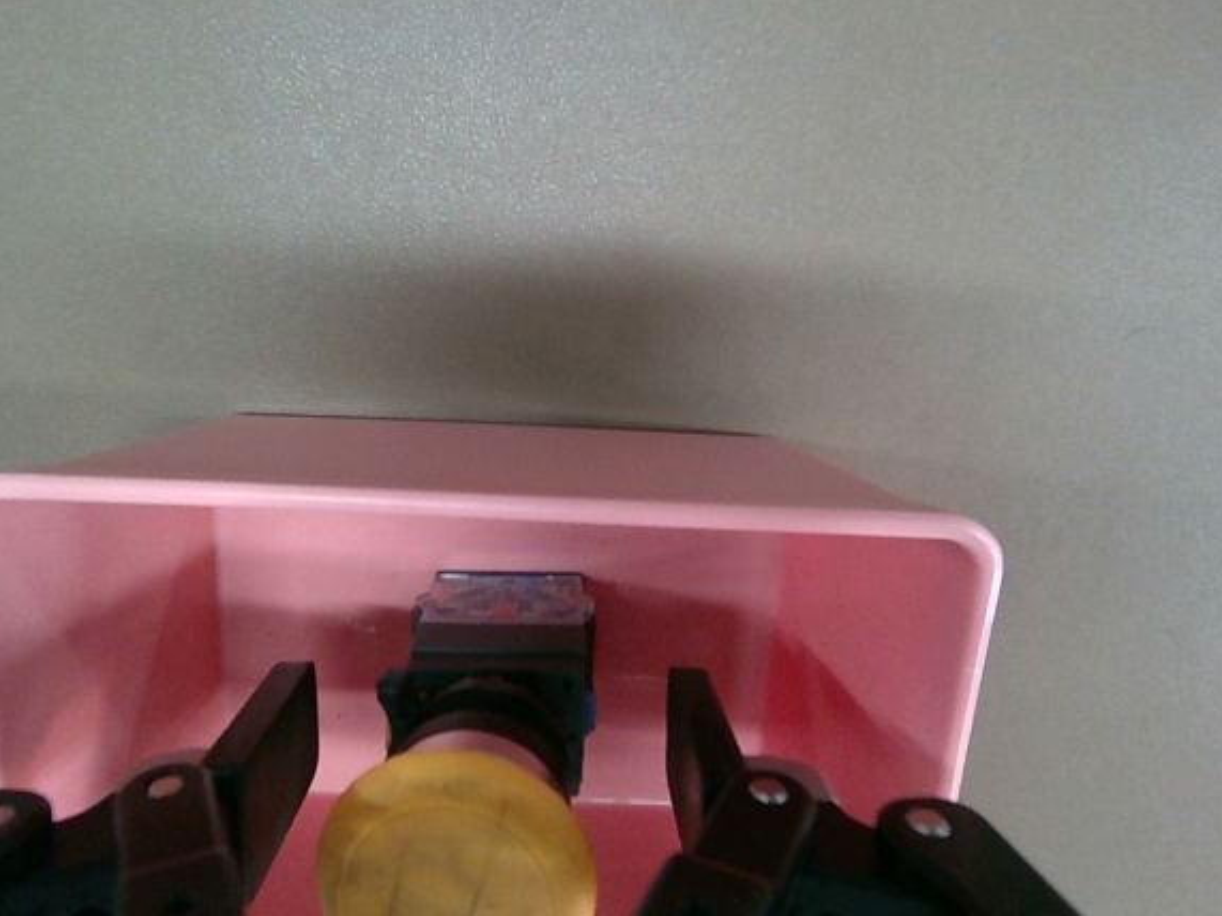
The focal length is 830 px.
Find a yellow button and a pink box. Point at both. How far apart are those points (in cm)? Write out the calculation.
Yellow button: at (456, 852), depth ≈ 10.8 cm
Pink box: at (506, 497), depth ≈ 11.5 cm
Difference in the image plane ≈ 4.6 cm
Depth difference = 11.5 − 10.8 = 0.7 cm
Distance = √(difference in the image plane² + depth difference²) = √(4.6² + 0.7²) = 4.7 cm
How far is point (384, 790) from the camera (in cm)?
11.2
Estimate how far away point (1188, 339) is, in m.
0.181
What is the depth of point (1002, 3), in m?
0.166
